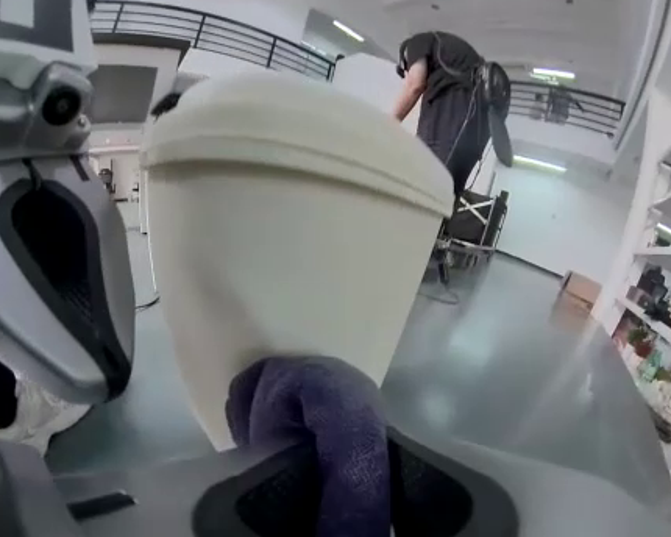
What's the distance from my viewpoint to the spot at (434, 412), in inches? Estimated at 16.6 inches.
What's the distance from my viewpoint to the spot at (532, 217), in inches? Estimated at 164.7 inches.
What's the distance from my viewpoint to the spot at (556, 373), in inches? Estimated at 23.2 inches.
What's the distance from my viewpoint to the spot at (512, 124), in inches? Estimated at 142.9 inches.
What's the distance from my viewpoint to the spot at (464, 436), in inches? Estimated at 14.2 inches.
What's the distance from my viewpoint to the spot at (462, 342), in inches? Estimated at 28.7 inches.
